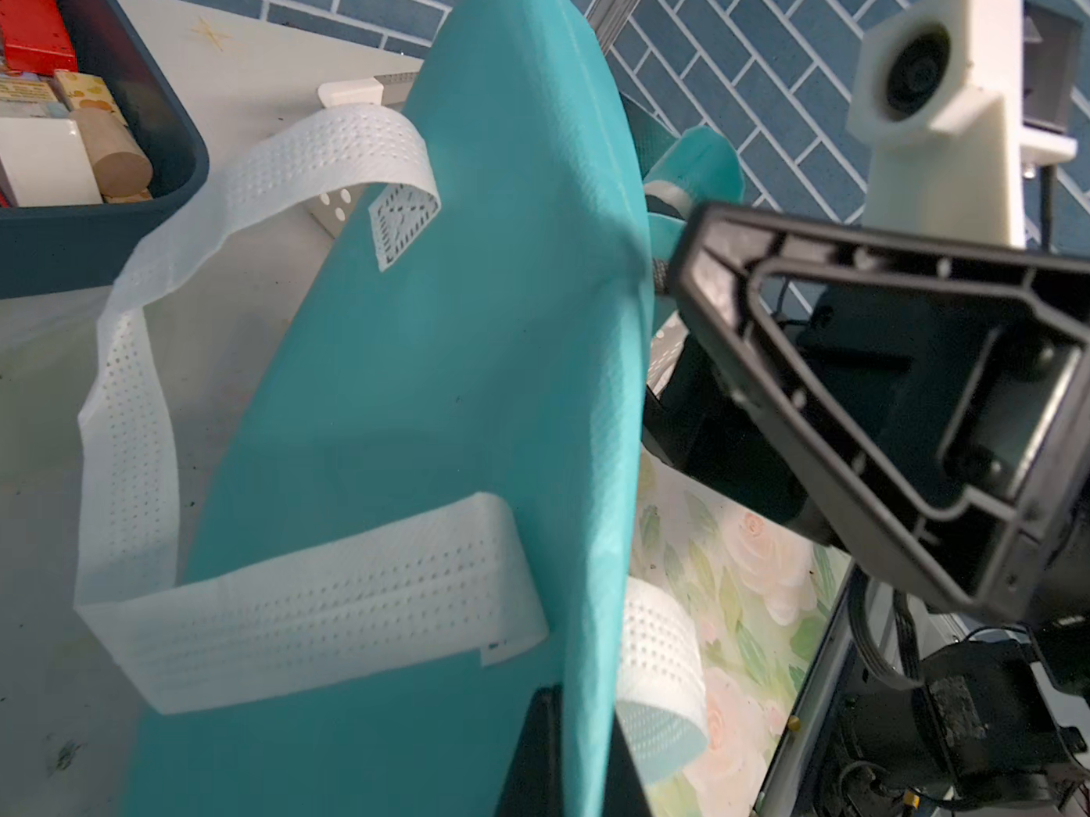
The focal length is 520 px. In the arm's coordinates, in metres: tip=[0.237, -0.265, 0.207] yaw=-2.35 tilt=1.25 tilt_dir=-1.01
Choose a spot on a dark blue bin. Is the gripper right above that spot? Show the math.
Dark blue bin: pixel (80, 240)
Where the gripper would land: (297, 798)
Error right in the picture ≈ -0.164 m
Error up in the picture ≈ 0.183 m
Picture right, in the arm's axes = (cos(yaw), sin(yaw)) = (cos(-2.35), sin(-2.35)) = (-0.703, -0.711)
Picture up, in the arm's axes = (-sin(yaw), cos(yaw)) = (0.711, -0.703)
Move = error right · picture right + error up · picture up = -0.164 · (-0.703, -0.711) + 0.183 · (0.711, -0.703) = (0.245, -0.012) m
New position = tip + move = (0.237, -0.265) + (0.245, -0.012) = (0.482, -0.277) m
Distance to move = √(0.245² + (-0.012)²) = 0.245 m
Lined up (within 0.02 m)? 0.245 ≥ 0.02, so no
